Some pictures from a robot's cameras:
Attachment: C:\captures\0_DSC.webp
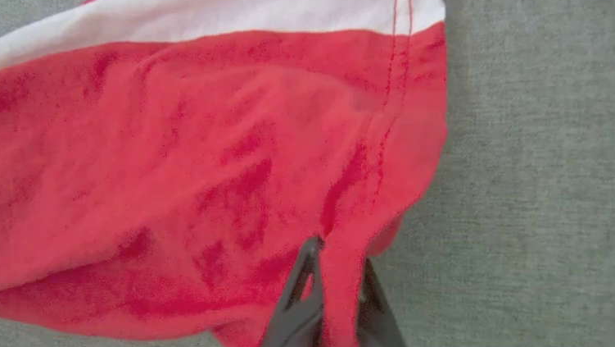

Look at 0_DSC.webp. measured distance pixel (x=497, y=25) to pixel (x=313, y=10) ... 6.3 cm
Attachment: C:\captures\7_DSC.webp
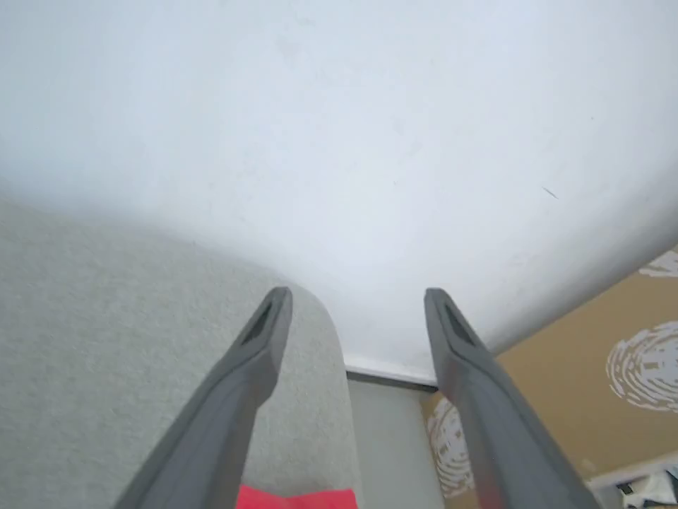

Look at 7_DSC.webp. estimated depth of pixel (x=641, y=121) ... 40.8 cm
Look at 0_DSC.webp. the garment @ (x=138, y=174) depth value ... 15.2 cm
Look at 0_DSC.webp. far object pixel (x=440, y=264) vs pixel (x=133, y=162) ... pixel (x=133, y=162)
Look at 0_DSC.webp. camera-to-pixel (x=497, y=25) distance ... 13.6 cm
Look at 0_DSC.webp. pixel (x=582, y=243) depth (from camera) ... 11.4 cm
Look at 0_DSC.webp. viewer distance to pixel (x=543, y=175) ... 12.1 cm
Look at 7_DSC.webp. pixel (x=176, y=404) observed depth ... 26.9 cm
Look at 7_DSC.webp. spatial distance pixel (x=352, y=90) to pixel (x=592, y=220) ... 45.1 cm
